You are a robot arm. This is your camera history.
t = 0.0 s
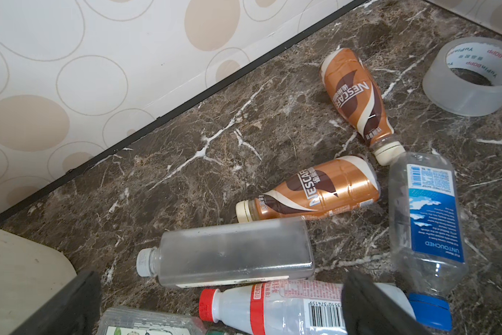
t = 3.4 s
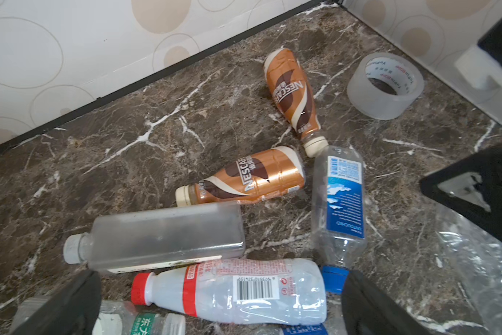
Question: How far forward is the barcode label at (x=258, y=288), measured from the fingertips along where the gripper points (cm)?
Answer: ~9.7 cm

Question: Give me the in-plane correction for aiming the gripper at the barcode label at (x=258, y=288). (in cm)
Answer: right by 3.9 cm / down by 14.2 cm

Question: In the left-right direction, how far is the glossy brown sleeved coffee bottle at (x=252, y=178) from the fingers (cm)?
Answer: right by 4.1 cm

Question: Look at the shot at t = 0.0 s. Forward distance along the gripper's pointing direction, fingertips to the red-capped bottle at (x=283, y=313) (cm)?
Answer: ~8.0 cm

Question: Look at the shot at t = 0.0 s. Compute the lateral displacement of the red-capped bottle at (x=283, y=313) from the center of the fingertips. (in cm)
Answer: right by 6.2 cm

